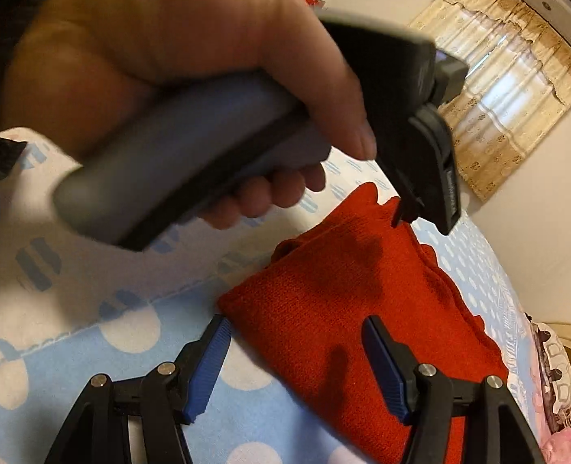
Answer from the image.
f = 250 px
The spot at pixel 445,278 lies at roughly 10.2 inches from the camera.
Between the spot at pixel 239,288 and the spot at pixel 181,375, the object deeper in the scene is the spot at pixel 239,288.
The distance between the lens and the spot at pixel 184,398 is 2.3 inches.
